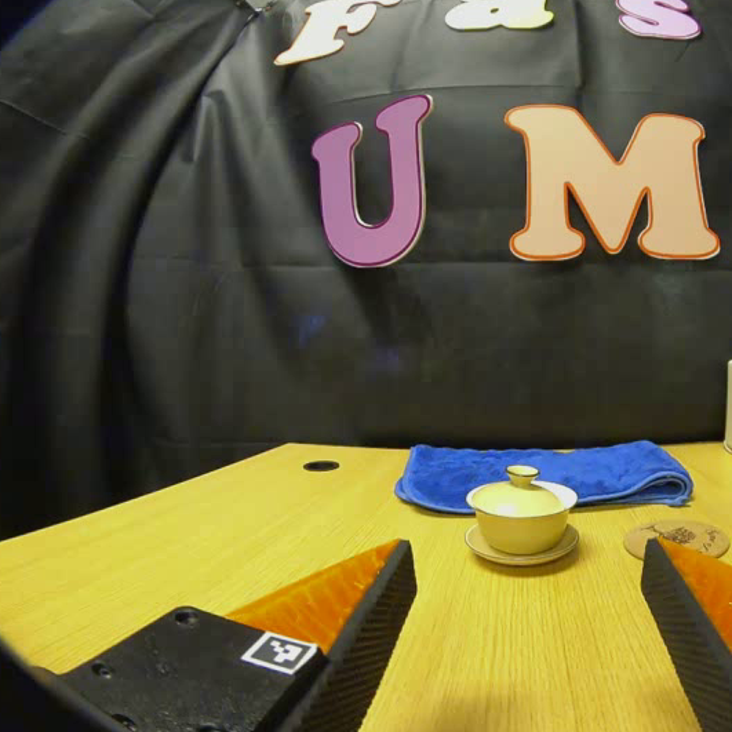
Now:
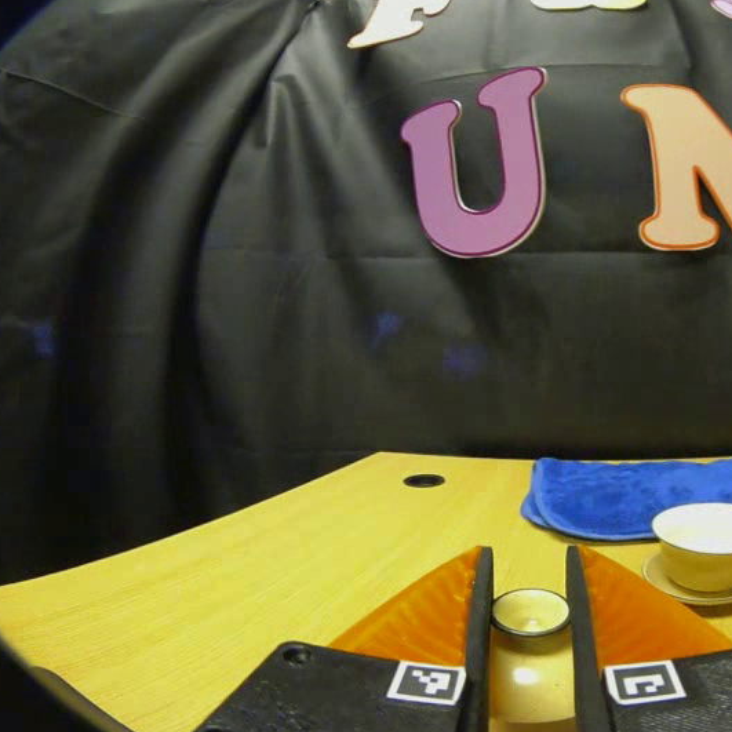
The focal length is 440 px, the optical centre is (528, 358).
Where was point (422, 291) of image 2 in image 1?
[324, 297]
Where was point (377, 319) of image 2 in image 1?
[295, 321]
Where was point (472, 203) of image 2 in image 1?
[367, 217]
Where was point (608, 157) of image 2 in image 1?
[489, 174]
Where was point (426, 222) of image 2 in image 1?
[329, 234]
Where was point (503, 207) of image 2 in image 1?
[392, 222]
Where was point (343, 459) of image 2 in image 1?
[256, 450]
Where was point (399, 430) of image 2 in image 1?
[306, 424]
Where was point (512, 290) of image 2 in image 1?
[399, 296]
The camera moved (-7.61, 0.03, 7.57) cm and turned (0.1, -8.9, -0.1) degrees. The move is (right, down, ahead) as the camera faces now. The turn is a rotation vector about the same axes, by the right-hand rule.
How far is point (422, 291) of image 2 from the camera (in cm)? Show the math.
Same point in image 1: (324, 297)
Lens distortion: too large to triangulate
Depth by eye ≈ 66.3 cm
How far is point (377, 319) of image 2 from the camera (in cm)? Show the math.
Same point in image 1: (295, 321)
Lens distortion: too large to triangulate
Depth by eye ≈ 67.4 cm
